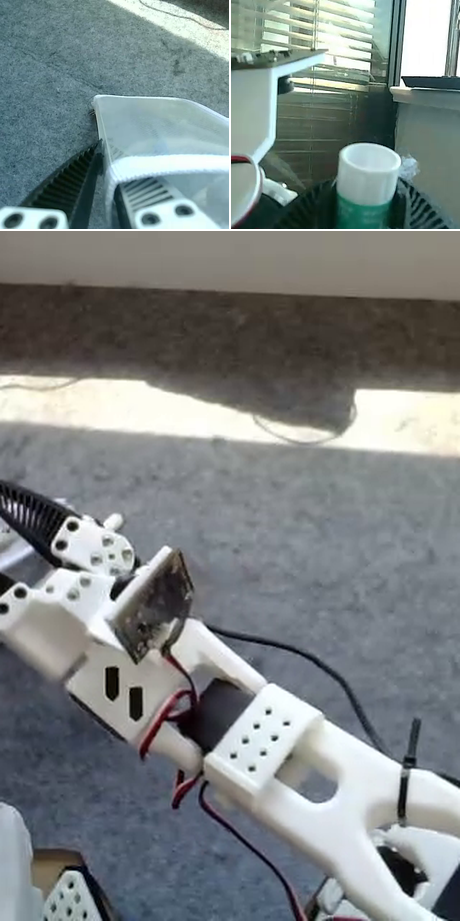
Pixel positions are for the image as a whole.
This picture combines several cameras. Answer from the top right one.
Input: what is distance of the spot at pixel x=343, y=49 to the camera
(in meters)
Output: About 0.707 m from the camera.
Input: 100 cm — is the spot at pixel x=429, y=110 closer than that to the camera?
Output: yes
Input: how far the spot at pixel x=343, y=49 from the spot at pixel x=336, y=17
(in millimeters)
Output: Straight line: 68 mm.
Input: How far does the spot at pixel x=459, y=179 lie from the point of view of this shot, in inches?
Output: Roughly 22.4 in from the viewpoint.
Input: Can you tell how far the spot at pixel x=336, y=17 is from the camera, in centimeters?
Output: The depth is 69.2 cm.
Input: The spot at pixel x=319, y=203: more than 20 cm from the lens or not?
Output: no
